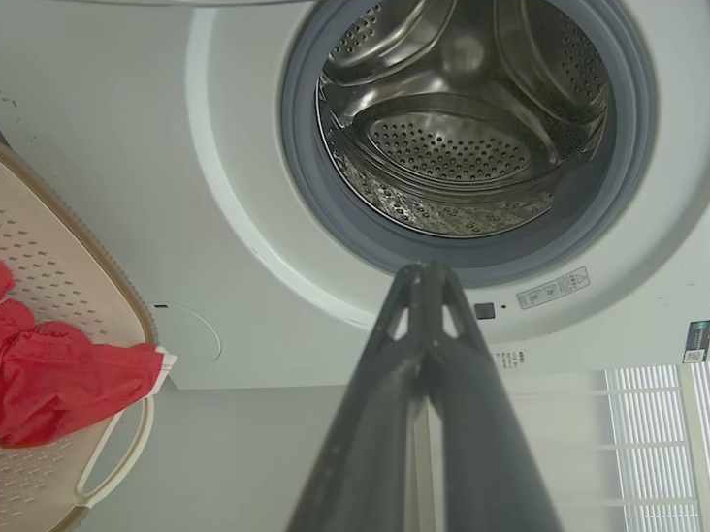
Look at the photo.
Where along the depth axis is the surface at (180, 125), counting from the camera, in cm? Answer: 47 centimeters.
